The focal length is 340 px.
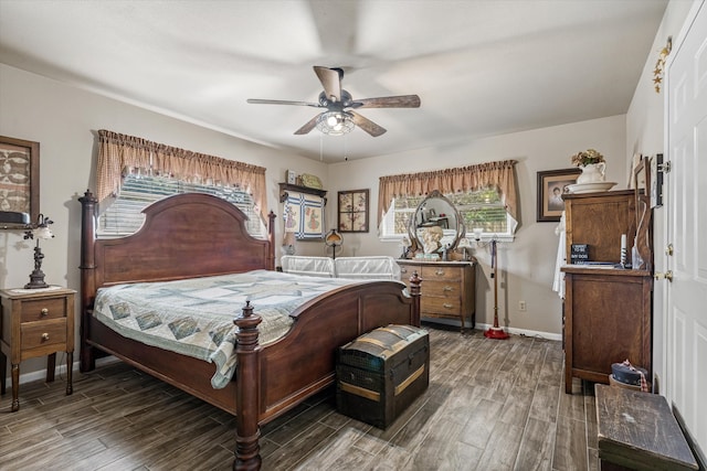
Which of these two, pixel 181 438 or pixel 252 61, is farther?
pixel 252 61

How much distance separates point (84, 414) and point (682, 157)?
3920 millimetres

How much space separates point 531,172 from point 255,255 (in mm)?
3794

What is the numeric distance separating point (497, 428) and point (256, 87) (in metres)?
3.34

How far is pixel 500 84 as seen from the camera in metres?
3.07

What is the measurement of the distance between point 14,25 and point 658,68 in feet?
13.8

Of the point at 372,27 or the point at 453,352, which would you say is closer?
the point at 372,27

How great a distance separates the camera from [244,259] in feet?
14.5

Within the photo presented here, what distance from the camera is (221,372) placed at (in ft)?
5.72

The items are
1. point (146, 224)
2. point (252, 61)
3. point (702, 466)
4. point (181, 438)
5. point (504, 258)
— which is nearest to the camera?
point (702, 466)

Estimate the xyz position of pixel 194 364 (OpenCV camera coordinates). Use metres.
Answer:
(-0.97, 0.79, 2.05)

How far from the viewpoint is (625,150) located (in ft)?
12.4

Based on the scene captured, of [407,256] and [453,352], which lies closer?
[453,352]

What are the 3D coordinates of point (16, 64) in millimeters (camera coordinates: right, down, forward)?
(-2758, -1399, 2750)

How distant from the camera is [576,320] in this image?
258 centimetres

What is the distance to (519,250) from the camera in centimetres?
441

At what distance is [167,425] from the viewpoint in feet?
7.23

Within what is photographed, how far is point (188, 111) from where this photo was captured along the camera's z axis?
148 inches

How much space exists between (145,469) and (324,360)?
1114mm

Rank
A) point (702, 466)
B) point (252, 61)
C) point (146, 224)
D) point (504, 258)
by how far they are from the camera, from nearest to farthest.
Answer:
point (702, 466), point (252, 61), point (146, 224), point (504, 258)

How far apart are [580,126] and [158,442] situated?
16.6 ft

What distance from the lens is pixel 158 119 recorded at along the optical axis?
3.75 meters

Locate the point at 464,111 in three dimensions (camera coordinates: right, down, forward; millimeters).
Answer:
(1229, -1370, 3727)
